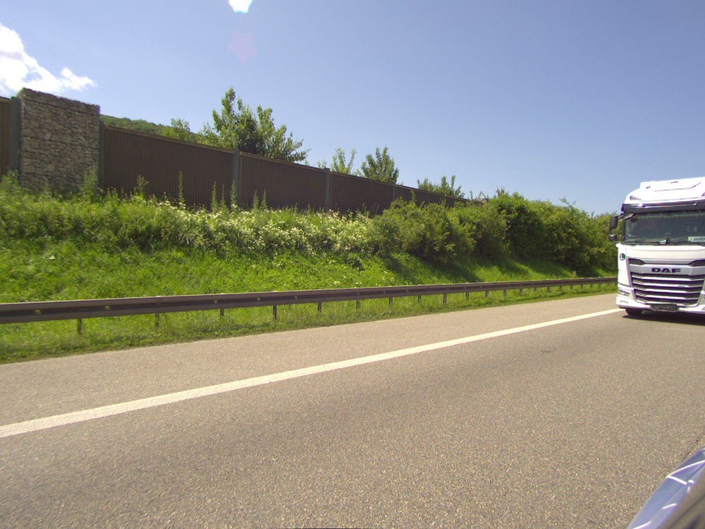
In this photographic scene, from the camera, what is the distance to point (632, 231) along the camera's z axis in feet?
42.1

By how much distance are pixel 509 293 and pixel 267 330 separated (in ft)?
38.4

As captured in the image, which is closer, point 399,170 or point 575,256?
point 399,170

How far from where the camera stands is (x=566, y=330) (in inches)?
387

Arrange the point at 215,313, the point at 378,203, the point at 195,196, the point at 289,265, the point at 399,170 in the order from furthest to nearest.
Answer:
the point at 399,170
the point at 378,203
the point at 195,196
the point at 289,265
the point at 215,313

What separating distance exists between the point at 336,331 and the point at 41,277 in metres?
6.78

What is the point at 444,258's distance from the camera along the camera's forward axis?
2009cm

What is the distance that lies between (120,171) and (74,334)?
28.4 ft

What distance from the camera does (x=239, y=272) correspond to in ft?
42.3

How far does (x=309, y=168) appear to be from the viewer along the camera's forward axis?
19.9m

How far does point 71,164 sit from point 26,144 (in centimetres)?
120

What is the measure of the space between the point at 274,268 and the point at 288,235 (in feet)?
5.95

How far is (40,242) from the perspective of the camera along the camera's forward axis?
1045cm

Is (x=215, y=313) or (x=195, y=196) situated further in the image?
(x=195, y=196)

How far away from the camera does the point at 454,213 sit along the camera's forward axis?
22.5 metres

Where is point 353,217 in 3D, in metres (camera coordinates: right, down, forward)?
(0.03, -2.18, 20.90)

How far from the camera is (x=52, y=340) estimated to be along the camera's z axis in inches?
260

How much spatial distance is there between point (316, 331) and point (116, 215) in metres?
7.14

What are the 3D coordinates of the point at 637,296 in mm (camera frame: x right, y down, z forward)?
(7792, 837, 12444)

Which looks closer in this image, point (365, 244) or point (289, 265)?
point (289, 265)

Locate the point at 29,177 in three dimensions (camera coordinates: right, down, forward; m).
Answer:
(-9.26, -2.40, 12.06)

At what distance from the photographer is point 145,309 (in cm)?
767

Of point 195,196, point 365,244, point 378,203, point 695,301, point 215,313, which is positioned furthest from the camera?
point 378,203
